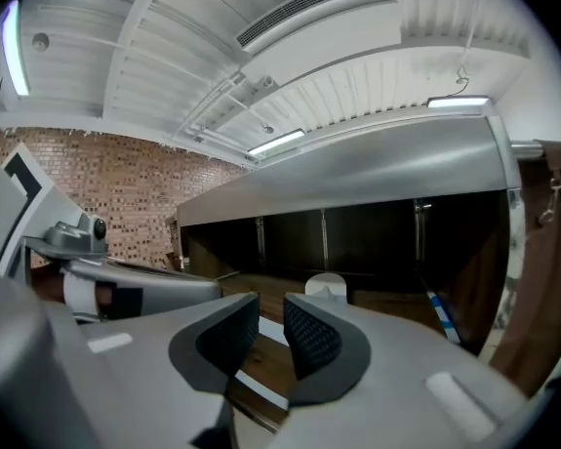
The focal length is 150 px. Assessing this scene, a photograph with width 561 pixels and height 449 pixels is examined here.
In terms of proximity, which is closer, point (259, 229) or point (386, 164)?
point (386, 164)

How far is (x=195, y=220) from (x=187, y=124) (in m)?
2.361

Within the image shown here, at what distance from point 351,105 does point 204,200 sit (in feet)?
10.283

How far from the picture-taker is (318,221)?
62.4cm

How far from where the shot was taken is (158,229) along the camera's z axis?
178.8 cm

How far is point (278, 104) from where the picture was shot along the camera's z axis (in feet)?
6.696

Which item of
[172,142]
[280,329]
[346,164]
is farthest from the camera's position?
[172,142]

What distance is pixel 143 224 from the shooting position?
5.263 ft

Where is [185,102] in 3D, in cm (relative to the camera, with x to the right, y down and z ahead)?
(-136.8, -182.1, 152.3)

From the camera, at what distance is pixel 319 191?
0.171 metres

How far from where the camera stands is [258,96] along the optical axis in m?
1.677

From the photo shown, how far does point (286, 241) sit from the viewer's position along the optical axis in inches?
28.43

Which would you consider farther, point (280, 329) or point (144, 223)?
point (144, 223)

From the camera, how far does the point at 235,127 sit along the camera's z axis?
244.4 centimetres

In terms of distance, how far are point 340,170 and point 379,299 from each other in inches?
14.32

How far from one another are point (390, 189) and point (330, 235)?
0.485 meters

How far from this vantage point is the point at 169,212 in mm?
1950

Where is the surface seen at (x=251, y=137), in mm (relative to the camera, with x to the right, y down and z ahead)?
(-618, -1911, 2880)

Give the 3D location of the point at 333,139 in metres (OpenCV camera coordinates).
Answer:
(1.214, -1.914, 2.969)

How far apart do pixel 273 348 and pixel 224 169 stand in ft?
10.874

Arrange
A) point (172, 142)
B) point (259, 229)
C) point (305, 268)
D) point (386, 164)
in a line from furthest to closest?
point (172, 142) → point (259, 229) → point (305, 268) → point (386, 164)

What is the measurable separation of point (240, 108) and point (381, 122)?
2.664m

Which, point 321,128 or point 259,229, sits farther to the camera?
point 321,128
